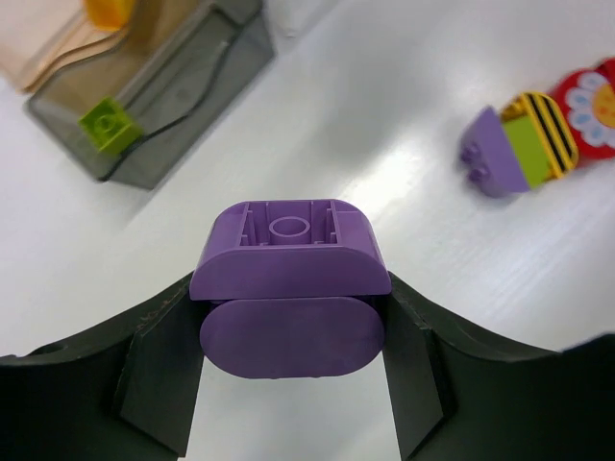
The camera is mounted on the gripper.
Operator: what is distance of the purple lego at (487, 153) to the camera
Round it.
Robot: 25 centimeters.
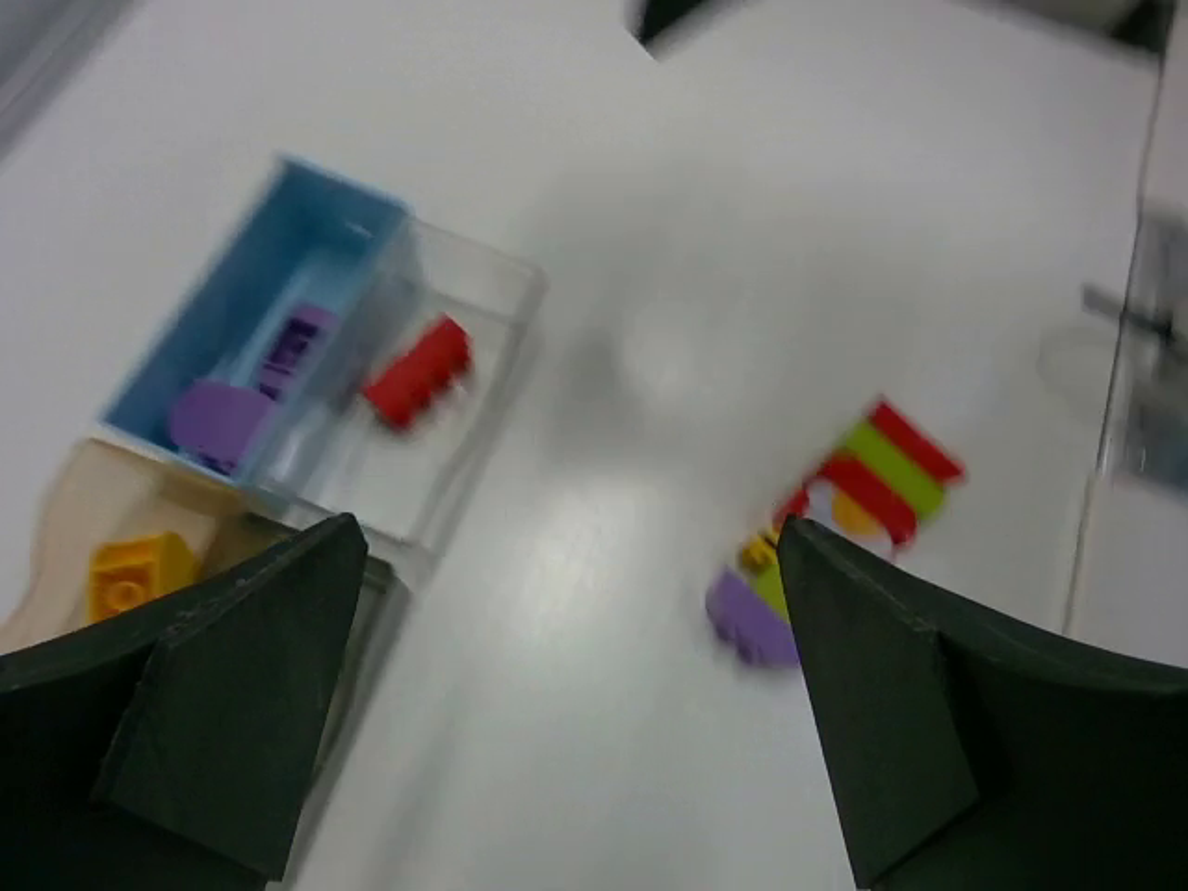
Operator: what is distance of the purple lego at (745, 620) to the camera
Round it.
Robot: 37 centimeters.
